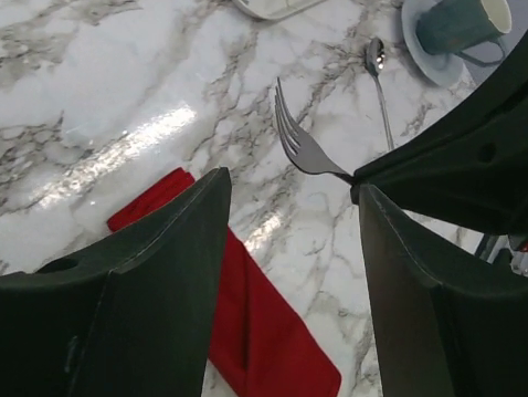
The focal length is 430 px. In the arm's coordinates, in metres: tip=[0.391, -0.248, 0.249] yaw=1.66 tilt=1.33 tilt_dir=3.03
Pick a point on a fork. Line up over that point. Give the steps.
Fork: at (303, 150)
Spot straight below the gripper: (105, 256)
Offset right in the picture: about 0.030 m
Offset up in the picture: about 0.032 m
Picture right, in the arm's axes = (cos(yaw), sin(yaw)) = (cos(1.66), sin(1.66)) = (-0.089, 0.996)
Picture up, in the arm's axes = (-sin(yaw), cos(yaw)) = (-0.996, -0.089)
Move = offset right * picture right + offset up * picture up = 0.030 * (-0.089, 0.996) + 0.032 * (-0.996, -0.089) = (-0.035, 0.027) m
New position = tip + move = (0.391, -0.248) + (-0.035, 0.027) = (0.356, -0.221) m
Distance to move = sqrt((-0.035)^2 + 0.027^2) = 0.044 m
Lined up to begin with (within 0.02 m)? 0.044 >= 0.02, so no
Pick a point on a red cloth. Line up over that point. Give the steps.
Red cloth: at (264, 350)
Spot straight below the gripper: (105, 256)
Offset right in the picture: about 0.130 m
Offset up in the picture: about -0.066 m
Picture right, in the arm's axes = (cos(yaw), sin(yaw)) = (cos(1.66), sin(1.66)) = (-0.089, 0.996)
Picture up, in the arm's axes = (-sin(yaw), cos(yaw)) = (-0.996, -0.089)
Move = offset right * picture right + offset up * picture up = 0.130 * (-0.089, 0.996) + (-0.066) * (-0.996, -0.089) = (0.054, 0.135) m
New position = tip + move = (0.391, -0.248) + (0.054, 0.135) = (0.445, -0.113) m
Distance to move = sqrt(0.054^2 + 0.135^2) = 0.145 m
Lined up to begin with (within 0.02 m)? 0.145 >= 0.02, so no
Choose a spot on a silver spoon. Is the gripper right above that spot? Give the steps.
Silver spoon: at (375, 58)
Spot straight below the gripper: (105, 256)
Offset right in the picture: about 0.283 m
Offset up in the picture: about 0.272 m
Picture right, in the arm's axes = (cos(yaw), sin(yaw)) = (cos(1.66), sin(1.66)) = (-0.089, 0.996)
Picture up, in the arm's axes = (-sin(yaw), cos(yaw)) = (-0.996, -0.089)
Move = offset right * picture right + offset up * picture up = 0.283 * (-0.089, 0.996) + 0.272 * (-0.996, -0.089) = (-0.296, 0.258) m
New position = tip + move = (0.391, -0.248) + (-0.296, 0.258) = (0.095, 0.010) m
Distance to move = sqrt((-0.296)^2 + 0.258^2) = 0.393 m
Lined up (within 0.02 m)? 0.393 >= 0.02, so no
